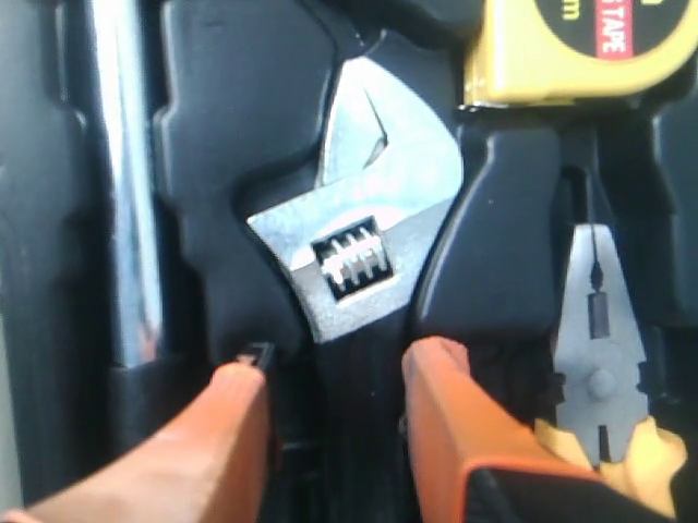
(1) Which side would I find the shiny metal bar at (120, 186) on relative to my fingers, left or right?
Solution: Left.
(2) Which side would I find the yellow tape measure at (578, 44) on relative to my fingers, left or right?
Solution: Right.
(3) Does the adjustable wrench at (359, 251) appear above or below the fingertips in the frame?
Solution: Above.
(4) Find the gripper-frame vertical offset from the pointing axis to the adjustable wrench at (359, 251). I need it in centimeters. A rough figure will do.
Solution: 3 cm up.
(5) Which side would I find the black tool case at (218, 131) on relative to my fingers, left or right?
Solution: Left.
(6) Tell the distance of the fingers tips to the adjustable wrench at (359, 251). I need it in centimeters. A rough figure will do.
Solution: 3 cm.
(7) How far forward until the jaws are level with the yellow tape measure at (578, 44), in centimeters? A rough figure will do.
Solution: 2 cm.
